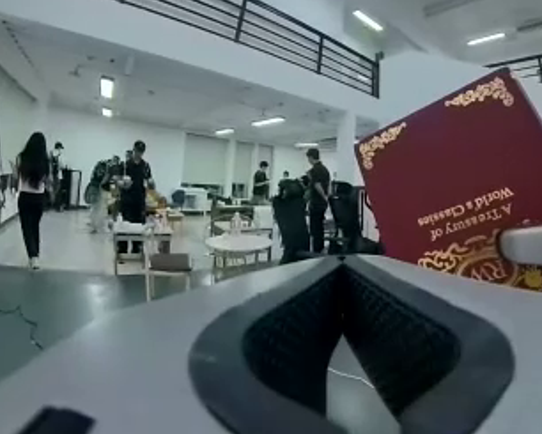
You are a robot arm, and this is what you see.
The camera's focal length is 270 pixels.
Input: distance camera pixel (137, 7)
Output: 237.7 centimeters
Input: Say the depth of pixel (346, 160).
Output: 446.0 centimeters
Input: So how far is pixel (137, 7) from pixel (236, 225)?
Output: 266.8 centimeters
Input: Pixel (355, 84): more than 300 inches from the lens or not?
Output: no
